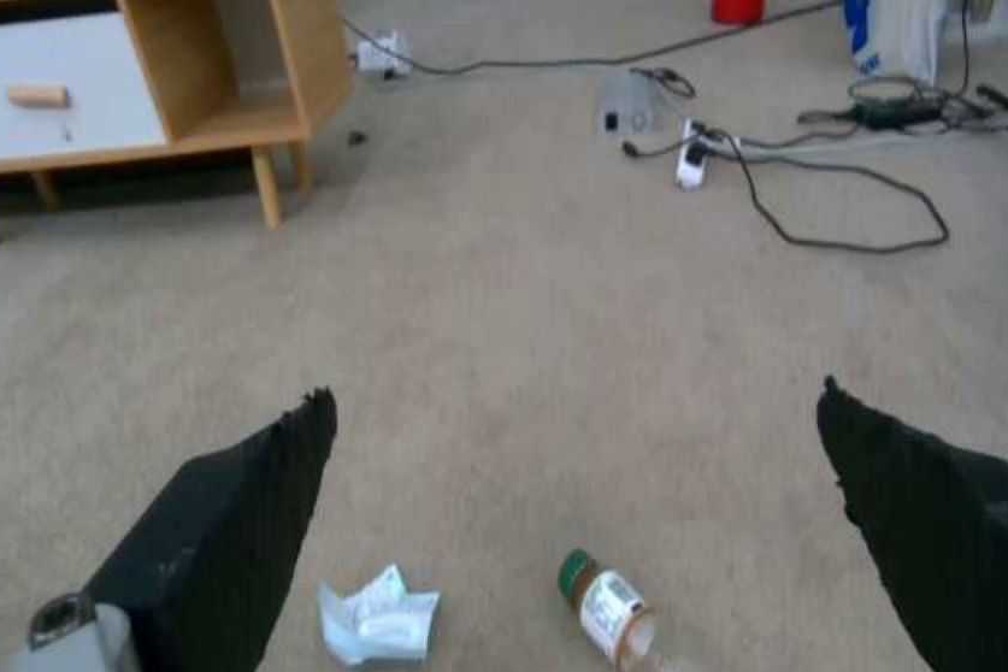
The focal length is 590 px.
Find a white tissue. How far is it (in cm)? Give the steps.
Location: (382, 620)
Endpoints: (321, 620), (433, 609)
Size in the image = √((433 − 321)² + (620 − 609)²) = 113 px
Actual size ≈ 11.0 cm
Depth = focal length × actual size / size in the image = 590 × 11.0 / 113 = 57.4 cm
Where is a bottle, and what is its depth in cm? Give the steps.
Location: (611, 608)
Endpoints: (615, 665), (658, 621)
Size in the image = √((658 − 615)² + (665 − 621)²) = 62 px
Actual size ≈ 5.3 cm
Depth = focal length × actual size / size in the image = 590 × 5.3 / 62 = 50.4 cm
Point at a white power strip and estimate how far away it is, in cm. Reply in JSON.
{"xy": [373, 57], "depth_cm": 202.5}
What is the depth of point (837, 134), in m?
1.316
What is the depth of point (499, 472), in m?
0.731
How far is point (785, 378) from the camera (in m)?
0.792
